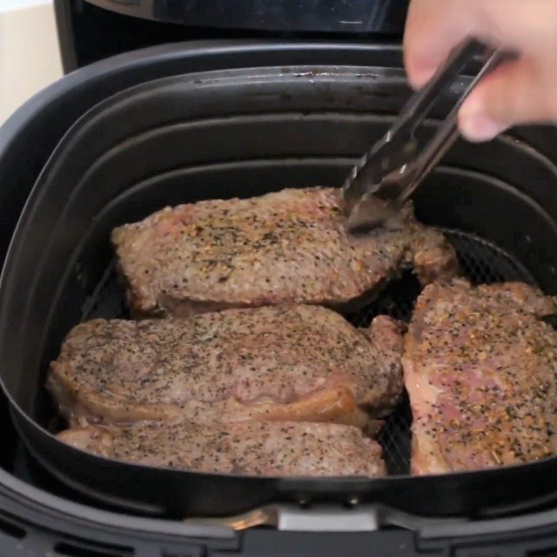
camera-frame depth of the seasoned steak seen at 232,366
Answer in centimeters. Estimated at 53.5 cm.
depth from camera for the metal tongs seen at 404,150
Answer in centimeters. Its depth is about 54.4 cm.
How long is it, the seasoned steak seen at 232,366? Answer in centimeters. Probably 16.1 cm.
